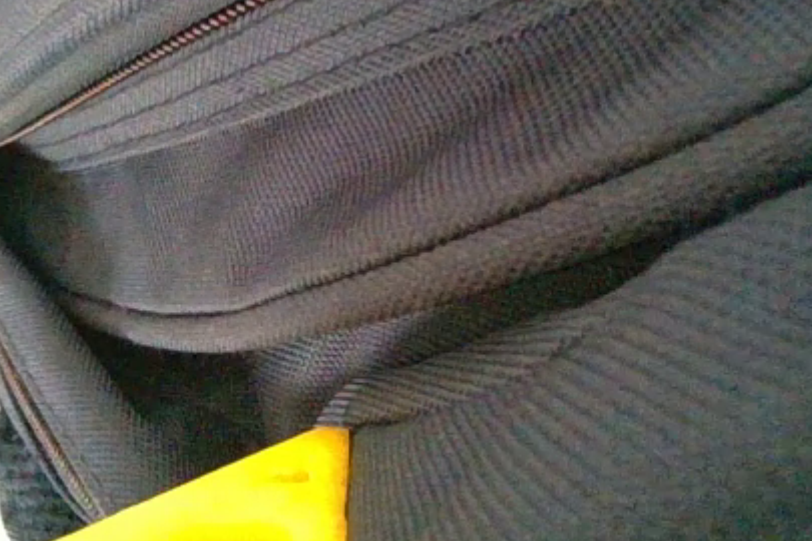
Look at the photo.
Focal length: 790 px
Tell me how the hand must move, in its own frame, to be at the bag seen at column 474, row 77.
0.6 inches right; 1.5 inches up; 1.2 inches forward
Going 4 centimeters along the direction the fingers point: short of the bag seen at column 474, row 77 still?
no
